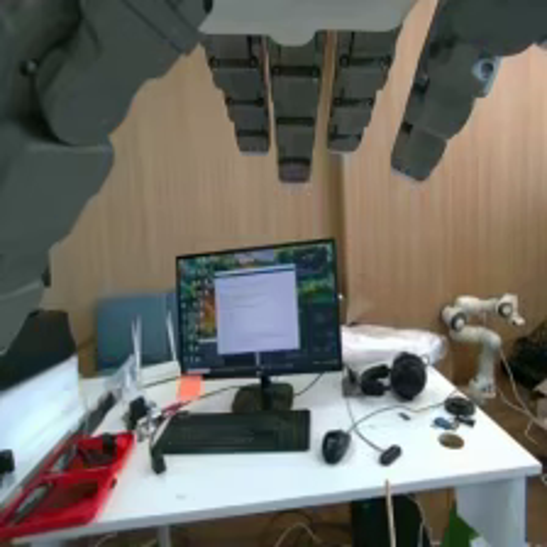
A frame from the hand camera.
farther object (the point at 203,199 | the point at 47,431): the point at 203,199
straight-line distance the point at 294,343 to the point at 245,438: 0.27 metres
farthest of the point at 294,343 and the point at 245,438: the point at 294,343
distance from the point at 306,223 to the point at 203,199: 0.79 metres
